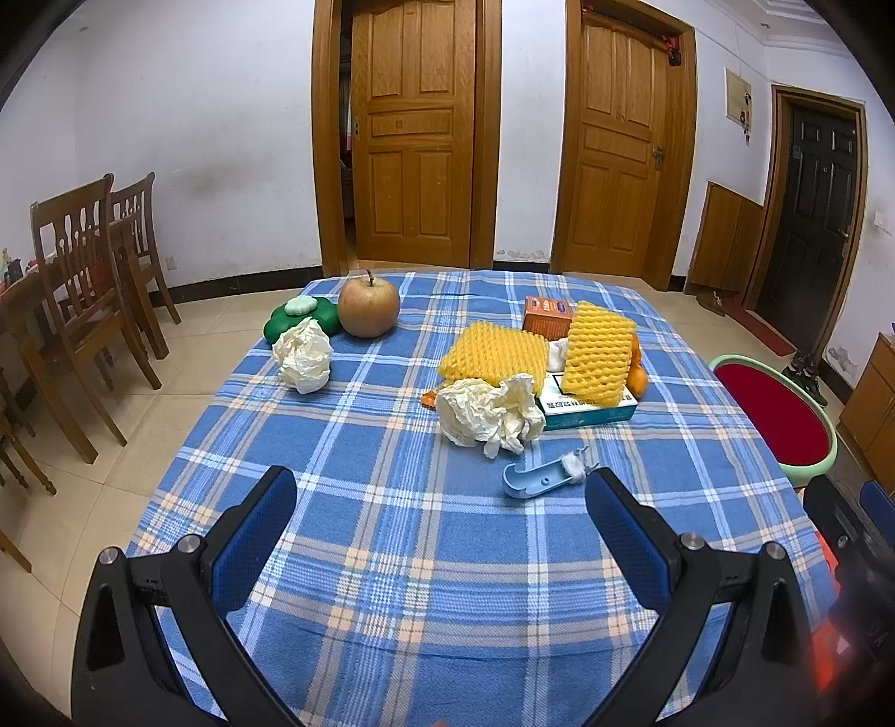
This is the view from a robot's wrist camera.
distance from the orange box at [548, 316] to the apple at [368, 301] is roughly 181 millimeters
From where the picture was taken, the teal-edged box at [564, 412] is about 251 millimeters away.
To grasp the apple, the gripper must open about 66 millimeters.
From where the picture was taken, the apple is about 337 millimeters away.
